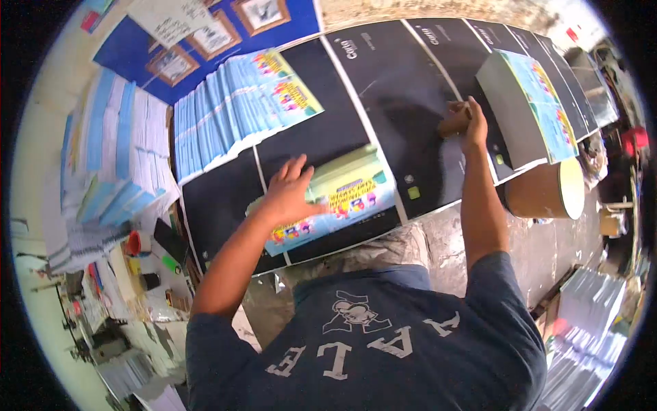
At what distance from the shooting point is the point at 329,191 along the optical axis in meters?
0.422

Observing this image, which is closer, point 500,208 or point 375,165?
point 500,208

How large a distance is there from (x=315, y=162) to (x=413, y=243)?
30.1cm

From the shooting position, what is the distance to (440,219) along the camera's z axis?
1.172 metres

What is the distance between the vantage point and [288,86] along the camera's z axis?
474 mm

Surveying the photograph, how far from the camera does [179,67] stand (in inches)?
15.30

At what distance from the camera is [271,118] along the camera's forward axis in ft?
1.481

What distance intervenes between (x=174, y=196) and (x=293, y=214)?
1.357ft

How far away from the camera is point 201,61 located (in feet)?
1.368

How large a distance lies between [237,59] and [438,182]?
654mm

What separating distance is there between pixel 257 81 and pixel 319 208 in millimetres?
382

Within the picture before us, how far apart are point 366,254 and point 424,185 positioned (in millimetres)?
213

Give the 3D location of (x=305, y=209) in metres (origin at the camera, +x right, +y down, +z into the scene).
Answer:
(-0.050, 0.003, 0.379)

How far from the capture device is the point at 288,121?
0.460 metres

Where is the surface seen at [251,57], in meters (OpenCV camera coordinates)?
(-0.242, -0.443, 0.472)

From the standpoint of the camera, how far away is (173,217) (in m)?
0.477

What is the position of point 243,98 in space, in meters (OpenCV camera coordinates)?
(-0.228, -0.277, 0.449)

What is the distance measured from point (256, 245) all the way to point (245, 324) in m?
1.332

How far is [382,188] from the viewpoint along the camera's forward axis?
0.432m
